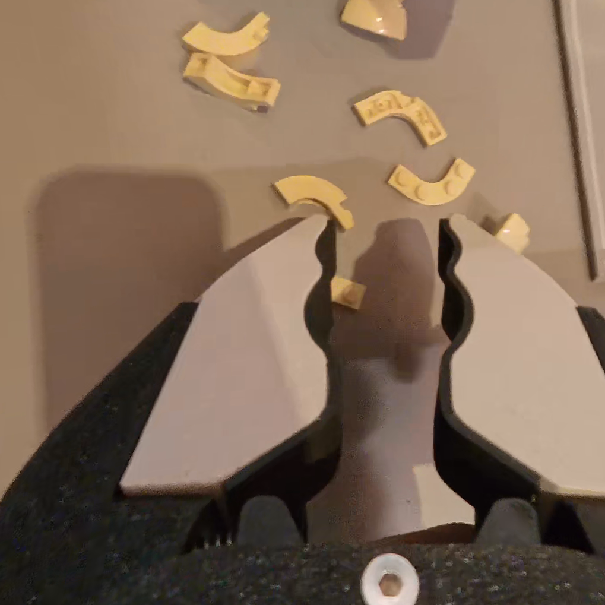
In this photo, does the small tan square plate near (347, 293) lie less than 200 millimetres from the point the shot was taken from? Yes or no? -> Yes.
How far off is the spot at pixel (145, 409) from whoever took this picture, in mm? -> 80 millimetres.
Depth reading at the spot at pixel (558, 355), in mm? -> 77 millimetres.
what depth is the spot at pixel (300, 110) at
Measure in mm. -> 154 millimetres.
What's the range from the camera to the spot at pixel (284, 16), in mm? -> 154 millimetres.
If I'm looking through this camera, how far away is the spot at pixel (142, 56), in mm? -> 148 millimetres.
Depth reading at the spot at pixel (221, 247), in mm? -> 150 millimetres.
